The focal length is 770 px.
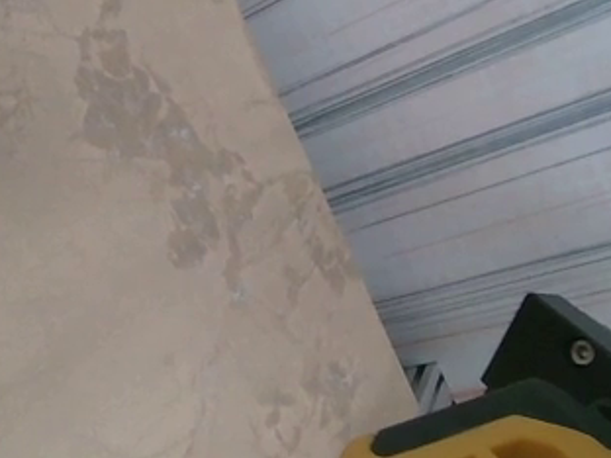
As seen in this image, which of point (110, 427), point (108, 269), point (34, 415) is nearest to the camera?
point (34, 415)

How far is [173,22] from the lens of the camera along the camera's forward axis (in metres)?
0.50

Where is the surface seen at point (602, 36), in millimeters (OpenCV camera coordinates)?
(213, -140, 591)

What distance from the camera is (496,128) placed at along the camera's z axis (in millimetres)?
637

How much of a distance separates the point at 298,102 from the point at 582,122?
226 mm

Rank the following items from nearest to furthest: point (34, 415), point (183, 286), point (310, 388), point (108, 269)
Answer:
point (34, 415) < point (108, 269) < point (183, 286) < point (310, 388)

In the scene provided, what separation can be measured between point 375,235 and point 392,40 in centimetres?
17.3

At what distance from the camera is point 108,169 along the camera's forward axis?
0.40 metres

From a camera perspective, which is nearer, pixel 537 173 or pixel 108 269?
pixel 108 269

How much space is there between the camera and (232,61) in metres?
0.56

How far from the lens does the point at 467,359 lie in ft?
2.37

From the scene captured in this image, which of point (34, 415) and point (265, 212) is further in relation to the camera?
point (265, 212)

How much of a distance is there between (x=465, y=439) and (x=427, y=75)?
54.1 cm

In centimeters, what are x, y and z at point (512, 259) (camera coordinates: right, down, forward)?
(17.0, 2.5, 67.4)

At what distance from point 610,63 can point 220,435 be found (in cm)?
39.9

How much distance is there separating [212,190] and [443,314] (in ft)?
1.01

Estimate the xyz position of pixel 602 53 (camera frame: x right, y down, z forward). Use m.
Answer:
(0.214, -0.128, 0.595)

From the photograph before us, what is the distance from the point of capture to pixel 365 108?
662mm

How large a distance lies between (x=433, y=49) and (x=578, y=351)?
1.651 feet

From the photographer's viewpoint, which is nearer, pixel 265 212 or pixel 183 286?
pixel 183 286

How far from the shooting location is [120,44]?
1.439 ft

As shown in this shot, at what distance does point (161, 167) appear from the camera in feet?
1.44

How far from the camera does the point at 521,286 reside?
68.0 cm
